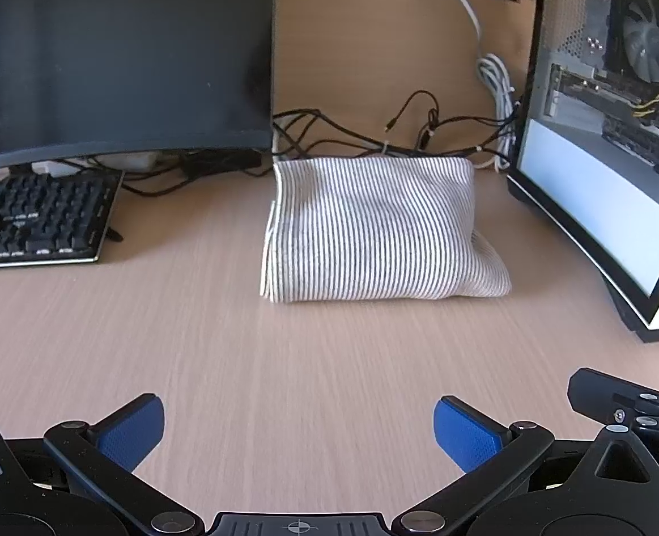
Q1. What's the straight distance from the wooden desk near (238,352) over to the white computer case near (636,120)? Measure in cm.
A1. Around 44.4 centimetres, point to point.

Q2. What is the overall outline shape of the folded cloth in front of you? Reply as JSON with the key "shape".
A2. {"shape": "roughly rectangular"}

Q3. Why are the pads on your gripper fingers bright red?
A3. They're blue, not red.

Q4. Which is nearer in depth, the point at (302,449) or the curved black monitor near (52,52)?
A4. That's the point at (302,449).

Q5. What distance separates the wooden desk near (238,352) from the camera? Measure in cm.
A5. Looks like 29.5 centimetres.

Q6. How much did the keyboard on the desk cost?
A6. I can't tell the keyboard's price from a photo.

